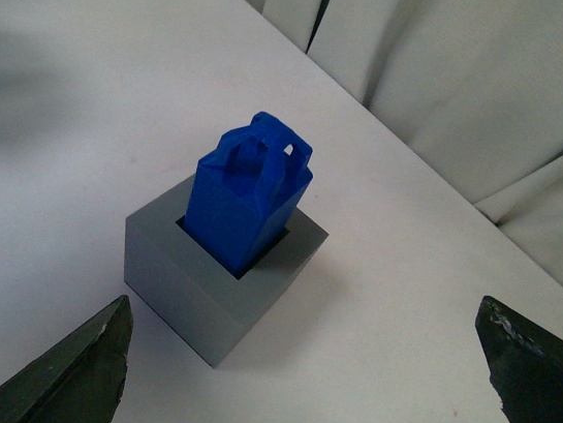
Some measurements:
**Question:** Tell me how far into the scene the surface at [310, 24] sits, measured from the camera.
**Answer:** 536 mm

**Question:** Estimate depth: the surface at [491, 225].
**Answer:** 472 mm

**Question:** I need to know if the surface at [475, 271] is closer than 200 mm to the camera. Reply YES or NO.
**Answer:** NO

